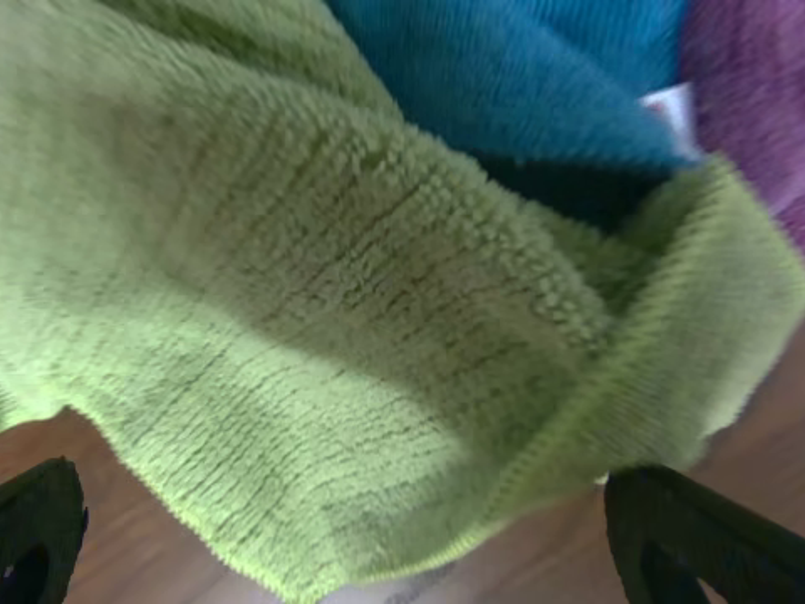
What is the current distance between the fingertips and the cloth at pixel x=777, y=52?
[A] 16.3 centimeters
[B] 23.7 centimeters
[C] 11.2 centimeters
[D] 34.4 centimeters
C
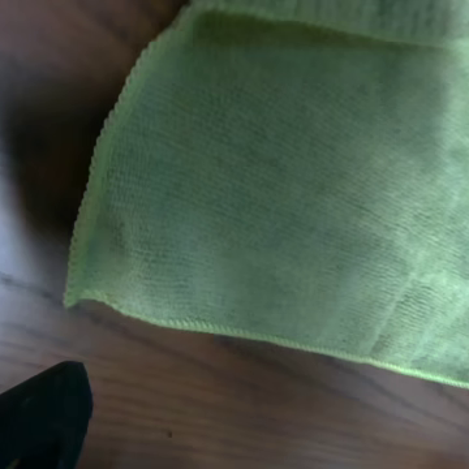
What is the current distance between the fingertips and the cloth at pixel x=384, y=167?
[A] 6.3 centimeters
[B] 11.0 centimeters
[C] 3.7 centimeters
B
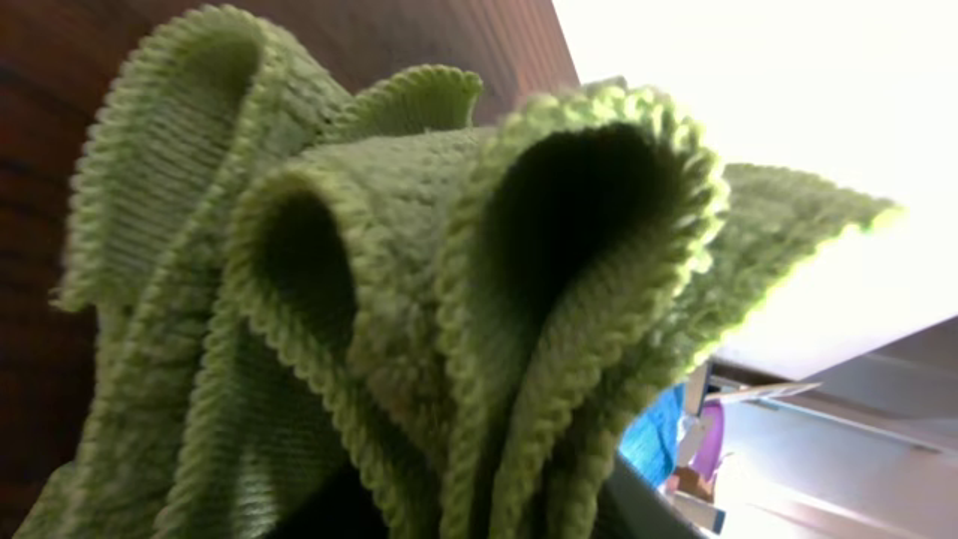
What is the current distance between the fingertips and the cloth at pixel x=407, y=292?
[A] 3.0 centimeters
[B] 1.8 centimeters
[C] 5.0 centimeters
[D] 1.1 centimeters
C
